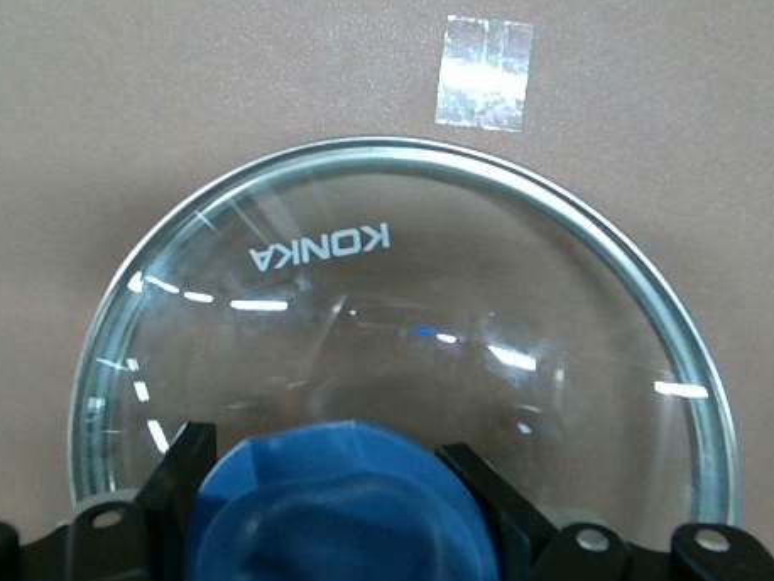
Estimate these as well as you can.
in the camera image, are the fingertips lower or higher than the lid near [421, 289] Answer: Lower.
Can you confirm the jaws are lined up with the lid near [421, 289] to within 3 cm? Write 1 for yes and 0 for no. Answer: 0
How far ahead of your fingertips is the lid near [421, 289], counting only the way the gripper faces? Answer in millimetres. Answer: Approximately 16 mm.
